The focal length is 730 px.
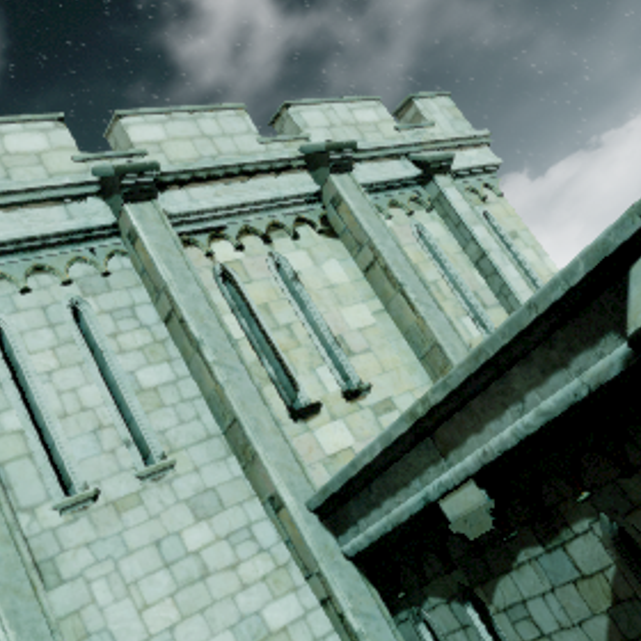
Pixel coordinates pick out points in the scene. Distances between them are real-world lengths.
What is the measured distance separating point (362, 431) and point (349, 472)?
249 centimetres

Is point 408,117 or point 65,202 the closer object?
point 65,202

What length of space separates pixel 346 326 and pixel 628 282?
21.8 feet

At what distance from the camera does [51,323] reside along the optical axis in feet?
29.8

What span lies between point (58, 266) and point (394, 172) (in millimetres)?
6494

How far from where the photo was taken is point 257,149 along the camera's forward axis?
1220 centimetres

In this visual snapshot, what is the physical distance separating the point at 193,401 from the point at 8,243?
3.03 metres

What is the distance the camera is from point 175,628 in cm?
762

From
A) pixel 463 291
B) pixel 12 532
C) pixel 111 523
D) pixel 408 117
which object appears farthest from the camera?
pixel 408 117

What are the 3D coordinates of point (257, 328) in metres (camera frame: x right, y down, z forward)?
(-0.90, 0.11, 10.49)

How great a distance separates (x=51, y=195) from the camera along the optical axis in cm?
977

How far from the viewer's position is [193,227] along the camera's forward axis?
35.7 feet

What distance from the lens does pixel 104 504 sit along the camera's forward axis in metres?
8.14

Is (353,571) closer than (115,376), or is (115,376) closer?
(353,571)

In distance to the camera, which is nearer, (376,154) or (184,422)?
(184,422)

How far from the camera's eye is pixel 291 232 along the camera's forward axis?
11.7m

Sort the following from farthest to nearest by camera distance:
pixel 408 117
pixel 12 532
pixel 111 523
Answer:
pixel 408 117 → pixel 111 523 → pixel 12 532

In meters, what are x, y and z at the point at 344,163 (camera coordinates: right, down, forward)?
(0.39, -2.60, 12.19)

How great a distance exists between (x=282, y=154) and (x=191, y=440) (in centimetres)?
535

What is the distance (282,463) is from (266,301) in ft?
9.49

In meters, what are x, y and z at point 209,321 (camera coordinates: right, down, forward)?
(-1.43, 0.02, 9.43)

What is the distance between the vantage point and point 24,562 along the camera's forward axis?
694 cm

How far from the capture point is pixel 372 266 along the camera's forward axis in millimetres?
11791
